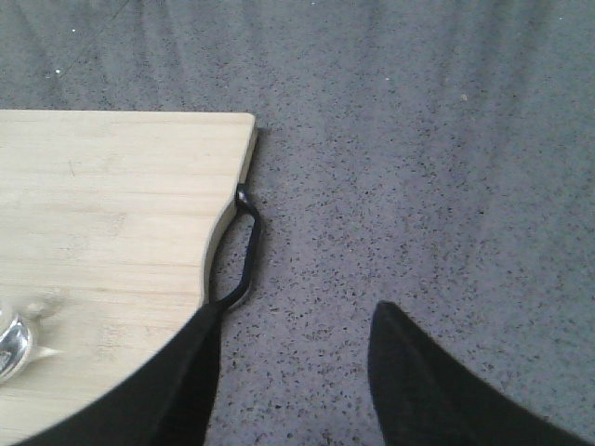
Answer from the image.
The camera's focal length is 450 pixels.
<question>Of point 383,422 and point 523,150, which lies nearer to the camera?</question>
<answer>point 383,422</answer>
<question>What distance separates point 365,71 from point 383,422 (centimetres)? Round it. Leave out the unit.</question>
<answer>38</answer>
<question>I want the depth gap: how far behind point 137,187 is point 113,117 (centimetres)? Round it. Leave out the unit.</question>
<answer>6</answer>
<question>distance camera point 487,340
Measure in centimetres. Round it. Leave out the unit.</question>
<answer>23</answer>
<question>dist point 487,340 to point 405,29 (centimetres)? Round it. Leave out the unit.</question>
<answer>37</answer>
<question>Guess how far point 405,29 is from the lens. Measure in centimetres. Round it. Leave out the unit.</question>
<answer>49</answer>
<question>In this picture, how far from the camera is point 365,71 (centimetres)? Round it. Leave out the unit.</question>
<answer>44</answer>
